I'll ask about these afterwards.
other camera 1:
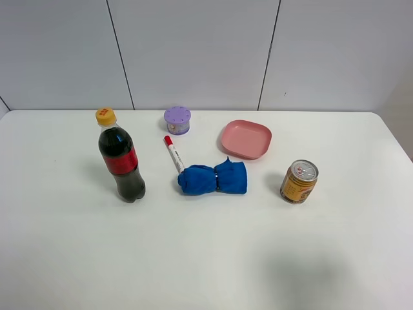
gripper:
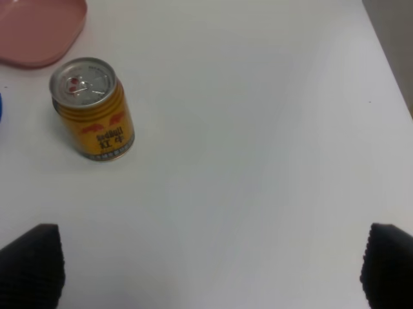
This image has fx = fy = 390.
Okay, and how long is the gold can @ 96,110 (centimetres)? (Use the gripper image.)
10.6

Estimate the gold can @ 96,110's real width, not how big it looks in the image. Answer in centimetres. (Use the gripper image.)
6.2

